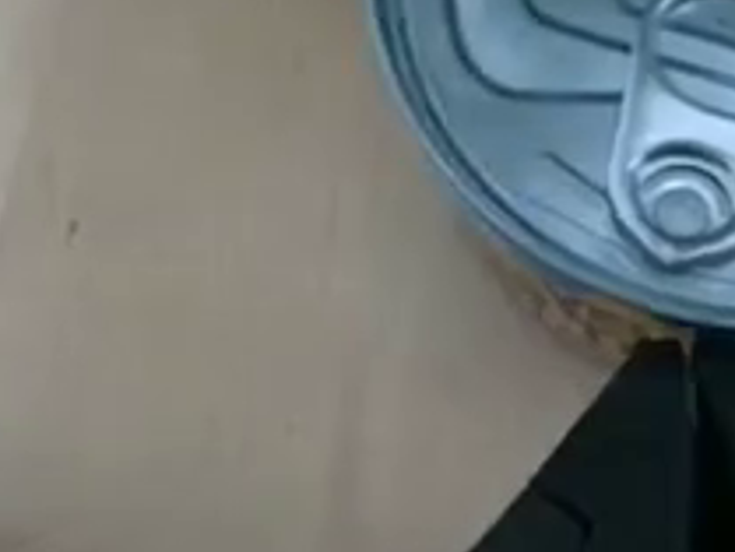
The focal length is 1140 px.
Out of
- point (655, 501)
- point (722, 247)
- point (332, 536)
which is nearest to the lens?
point (655, 501)

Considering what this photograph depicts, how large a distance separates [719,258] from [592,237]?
1.1 centimetres

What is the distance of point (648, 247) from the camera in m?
0.097

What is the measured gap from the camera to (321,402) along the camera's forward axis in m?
0.139

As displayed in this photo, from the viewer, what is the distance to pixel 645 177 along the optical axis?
3.91 inches

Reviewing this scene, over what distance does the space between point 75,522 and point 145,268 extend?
3.0 centimetres

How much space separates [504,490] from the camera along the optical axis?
13.1cm

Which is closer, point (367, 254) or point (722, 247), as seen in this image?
point (722, 247)

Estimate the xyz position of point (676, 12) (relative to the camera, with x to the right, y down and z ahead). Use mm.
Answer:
(29, -25, 103)

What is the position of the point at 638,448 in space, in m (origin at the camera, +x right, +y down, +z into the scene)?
(0.019, 0.012, 0.080)

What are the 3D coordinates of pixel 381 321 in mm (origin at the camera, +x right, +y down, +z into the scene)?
(2, 5, 141)

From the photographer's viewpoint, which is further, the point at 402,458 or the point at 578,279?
the point at 402,458

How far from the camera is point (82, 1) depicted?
16.3 cm

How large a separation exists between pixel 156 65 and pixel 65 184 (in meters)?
0.019

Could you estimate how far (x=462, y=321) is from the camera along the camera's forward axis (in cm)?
13.8

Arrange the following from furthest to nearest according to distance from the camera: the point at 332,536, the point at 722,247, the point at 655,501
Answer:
the point at 332,536 → the point at 722,247 → the point at 655,501

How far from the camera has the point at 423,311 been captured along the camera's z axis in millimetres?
140

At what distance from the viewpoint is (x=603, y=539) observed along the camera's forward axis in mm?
67

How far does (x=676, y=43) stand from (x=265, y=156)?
0.064 metres

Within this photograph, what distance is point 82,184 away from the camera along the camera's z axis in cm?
15.4

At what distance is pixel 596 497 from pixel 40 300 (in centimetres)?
9.5

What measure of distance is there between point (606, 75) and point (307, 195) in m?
0.053

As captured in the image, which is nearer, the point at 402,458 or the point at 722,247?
the point at 722,247
